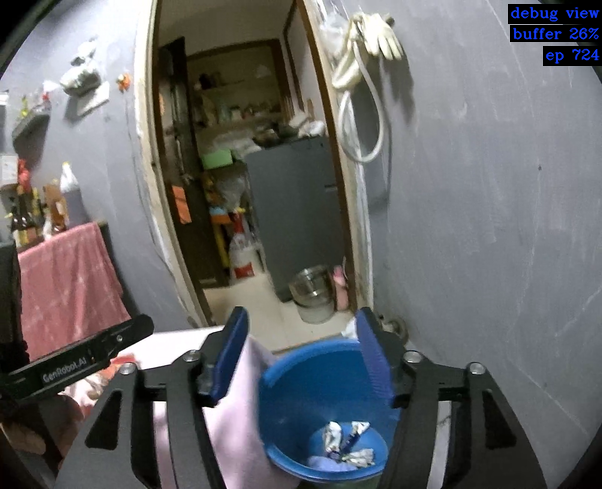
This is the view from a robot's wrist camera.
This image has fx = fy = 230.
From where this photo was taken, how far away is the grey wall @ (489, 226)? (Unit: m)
Around 0.393 metres.
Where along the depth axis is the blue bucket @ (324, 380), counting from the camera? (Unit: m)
0.409 metres or so.
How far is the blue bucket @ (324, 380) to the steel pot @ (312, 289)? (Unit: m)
Roughly 0.664 metres in a straight line.
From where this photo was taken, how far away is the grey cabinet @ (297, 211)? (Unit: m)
It's about 1.182 metres away.
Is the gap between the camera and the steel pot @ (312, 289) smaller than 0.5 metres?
nope
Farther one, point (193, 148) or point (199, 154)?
Point (199, 154) is the more distant one.
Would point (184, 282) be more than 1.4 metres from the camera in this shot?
nope
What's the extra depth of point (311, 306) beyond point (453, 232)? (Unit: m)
0.549 metres.
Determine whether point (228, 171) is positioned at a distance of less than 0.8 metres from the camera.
nope
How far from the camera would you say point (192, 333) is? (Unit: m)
That's 0.378 metres.
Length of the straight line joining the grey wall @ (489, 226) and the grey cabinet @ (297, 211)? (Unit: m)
Around 0.916 metres, point to point.
